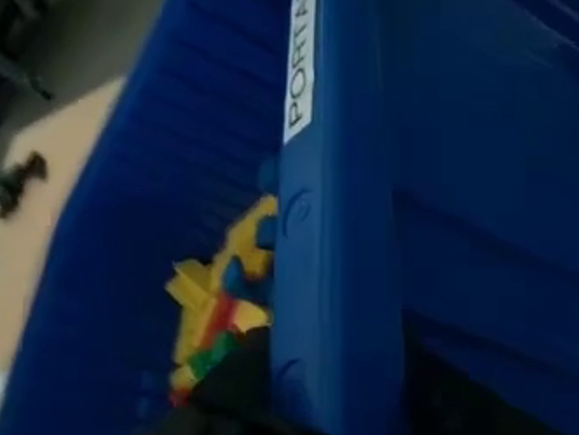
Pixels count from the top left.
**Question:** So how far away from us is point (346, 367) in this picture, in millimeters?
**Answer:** 79 millimeters

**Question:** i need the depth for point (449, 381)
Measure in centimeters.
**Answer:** 7.8 centimeters

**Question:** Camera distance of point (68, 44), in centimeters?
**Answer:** 354.6 centimeters

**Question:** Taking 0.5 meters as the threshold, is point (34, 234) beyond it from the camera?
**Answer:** yep

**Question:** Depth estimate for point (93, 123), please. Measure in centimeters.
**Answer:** 120.2 centimeters

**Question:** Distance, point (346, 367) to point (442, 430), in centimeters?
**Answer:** 1.6 centimeters

